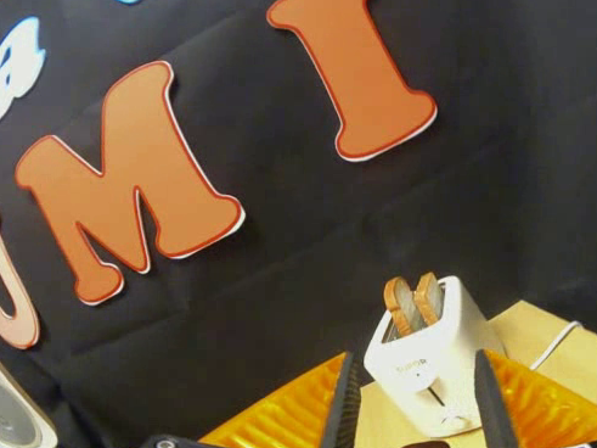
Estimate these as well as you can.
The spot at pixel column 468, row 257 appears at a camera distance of 56.9cm.
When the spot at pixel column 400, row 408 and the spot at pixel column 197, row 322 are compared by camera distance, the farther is the spot at pixel column 197, row 322.
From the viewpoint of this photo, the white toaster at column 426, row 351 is 36.3cm away.
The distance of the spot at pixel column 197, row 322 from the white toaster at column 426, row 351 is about 37.5cm.
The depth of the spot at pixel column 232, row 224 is 55.4cm.
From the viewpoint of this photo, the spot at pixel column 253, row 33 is 51.5cm away.
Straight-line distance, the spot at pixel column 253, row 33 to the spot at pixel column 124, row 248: 41.5cm.
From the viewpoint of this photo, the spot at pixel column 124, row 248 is 57.4cm away.
